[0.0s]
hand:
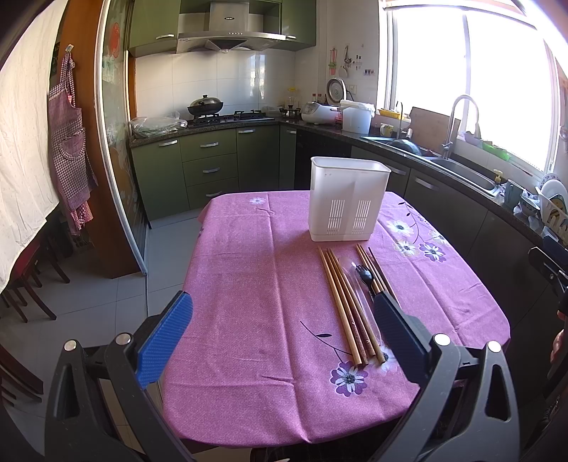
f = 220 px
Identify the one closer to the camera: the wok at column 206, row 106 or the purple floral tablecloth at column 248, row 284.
purple floral tablecloth
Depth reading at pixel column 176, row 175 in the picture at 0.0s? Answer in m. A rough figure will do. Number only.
1.60
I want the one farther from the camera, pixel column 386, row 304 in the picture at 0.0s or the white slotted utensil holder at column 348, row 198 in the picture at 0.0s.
white slotted utensil holder at column 348, row 198 in the picture at 0.0s
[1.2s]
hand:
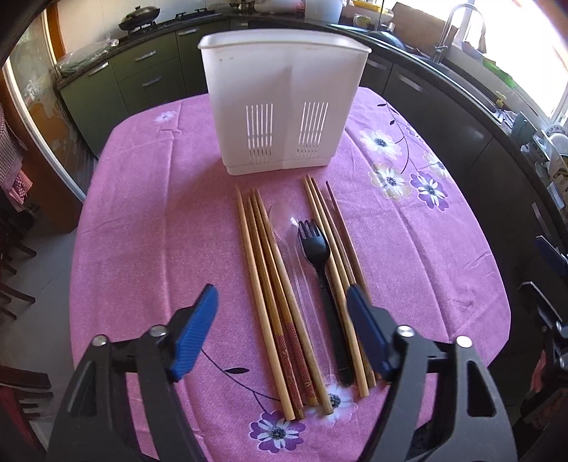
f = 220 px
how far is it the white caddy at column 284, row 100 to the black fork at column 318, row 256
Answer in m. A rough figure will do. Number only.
0.15
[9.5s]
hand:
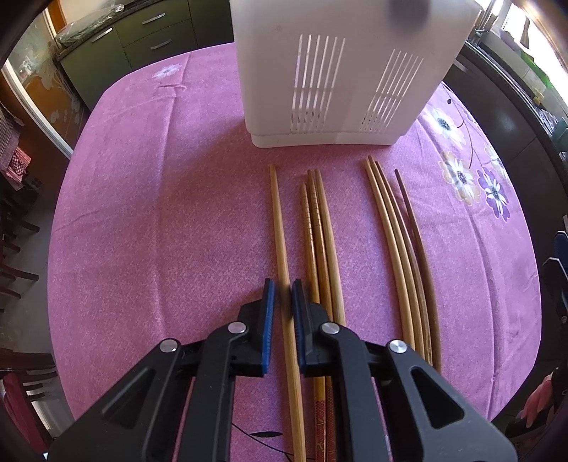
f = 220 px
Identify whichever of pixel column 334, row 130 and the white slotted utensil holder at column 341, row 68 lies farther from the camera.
pixel column 334, row 130
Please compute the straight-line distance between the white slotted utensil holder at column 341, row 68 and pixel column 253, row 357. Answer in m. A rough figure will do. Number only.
0.14
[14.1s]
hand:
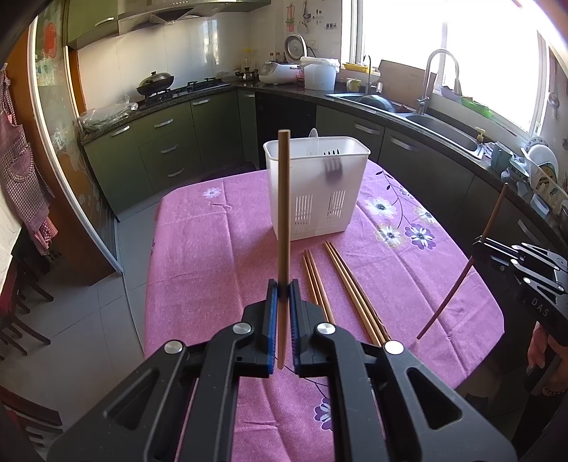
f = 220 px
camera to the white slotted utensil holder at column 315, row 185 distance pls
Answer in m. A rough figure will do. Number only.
0.30
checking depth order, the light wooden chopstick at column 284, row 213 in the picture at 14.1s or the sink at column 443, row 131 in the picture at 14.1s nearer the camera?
light wooden chopstick
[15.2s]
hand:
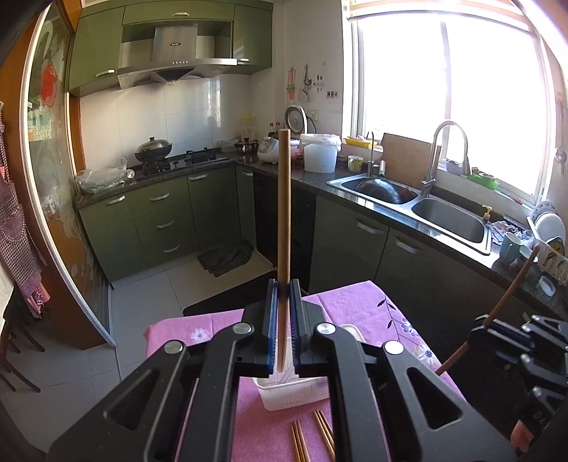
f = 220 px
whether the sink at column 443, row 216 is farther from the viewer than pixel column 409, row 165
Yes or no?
No.
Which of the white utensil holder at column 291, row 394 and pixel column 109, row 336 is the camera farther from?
pixel column 109, row 336
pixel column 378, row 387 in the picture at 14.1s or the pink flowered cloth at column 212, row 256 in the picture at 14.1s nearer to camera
pixel column 378, row 387 in the picture at 14.1s
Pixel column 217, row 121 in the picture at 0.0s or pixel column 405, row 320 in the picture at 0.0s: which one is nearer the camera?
pixel column 405, row 320 in the picture at 0.0s
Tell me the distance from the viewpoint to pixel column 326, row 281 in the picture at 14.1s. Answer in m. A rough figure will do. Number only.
0.32
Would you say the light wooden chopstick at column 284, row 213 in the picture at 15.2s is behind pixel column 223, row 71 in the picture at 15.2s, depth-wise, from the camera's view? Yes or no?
No.
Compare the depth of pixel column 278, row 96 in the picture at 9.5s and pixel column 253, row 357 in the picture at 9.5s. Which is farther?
pixel column 278, row 96 in the picture at 9.5s
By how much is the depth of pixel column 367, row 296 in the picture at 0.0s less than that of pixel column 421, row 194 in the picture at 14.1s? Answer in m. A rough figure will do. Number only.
0.42
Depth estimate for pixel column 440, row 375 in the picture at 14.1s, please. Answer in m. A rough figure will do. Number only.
0.19
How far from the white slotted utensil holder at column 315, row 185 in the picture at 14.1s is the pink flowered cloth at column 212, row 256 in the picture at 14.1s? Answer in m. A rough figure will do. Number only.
0.20
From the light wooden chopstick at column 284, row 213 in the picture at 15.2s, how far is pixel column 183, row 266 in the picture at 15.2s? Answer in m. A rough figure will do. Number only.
1.86
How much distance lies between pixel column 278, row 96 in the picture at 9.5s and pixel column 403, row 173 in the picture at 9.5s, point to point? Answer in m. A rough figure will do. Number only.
0.12
